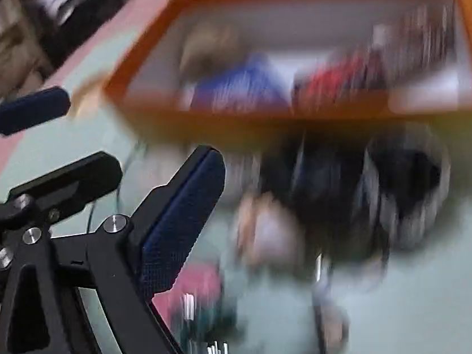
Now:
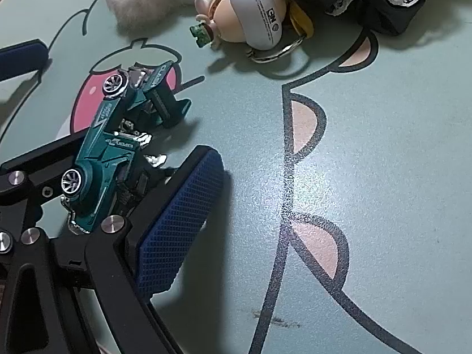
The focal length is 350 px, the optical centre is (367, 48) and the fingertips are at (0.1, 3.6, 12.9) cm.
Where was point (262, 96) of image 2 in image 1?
[297, 302]
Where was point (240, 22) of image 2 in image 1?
[270, 251]
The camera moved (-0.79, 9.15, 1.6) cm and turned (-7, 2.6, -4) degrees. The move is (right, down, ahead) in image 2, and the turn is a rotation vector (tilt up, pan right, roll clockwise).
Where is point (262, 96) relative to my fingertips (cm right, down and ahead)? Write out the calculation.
In image 1: (297, 302)
Lens distortion: too large to triangulate
Depth ≈ 14.1 cm
Right of the camera ≈ -4.4 cm
Down from the camera ≈ 2.0 cm
Offset = (right, down, depth) - fingertips = (-4.4, 2.0, 14.1) - (0.1, 3.6, 12.9) = (-4.5, -1.6, 1.2) cm
Would closing now pinch that exact spot? no
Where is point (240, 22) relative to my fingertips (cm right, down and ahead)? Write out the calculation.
In image 1: (270, 251)
Lens distortion: too large to triangulate
Depth ≈ 14.2 cm
Right of the camera ≈ -5.4 cm
Down from the camera ≈ -1.1 cm
Offset = (right, down, depth) - fingertips = (-5.4, -1.1, 14.2) - (0.1, 3.6, 12.9) = (-5.5, -4.7, 1.3) cm
Would closing now pinch that exact spot? no
